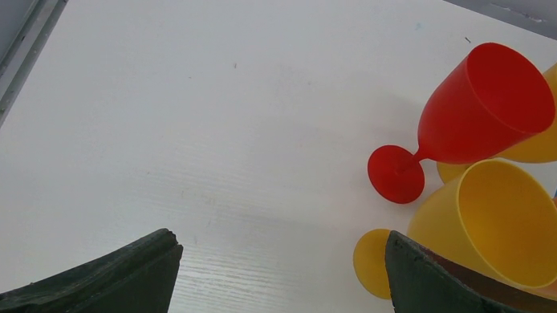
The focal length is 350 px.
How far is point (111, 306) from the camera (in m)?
0.095
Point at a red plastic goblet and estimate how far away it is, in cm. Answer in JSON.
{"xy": [488, 126], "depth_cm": 25.5}
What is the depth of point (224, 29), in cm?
42.5
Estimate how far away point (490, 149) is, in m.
0.274
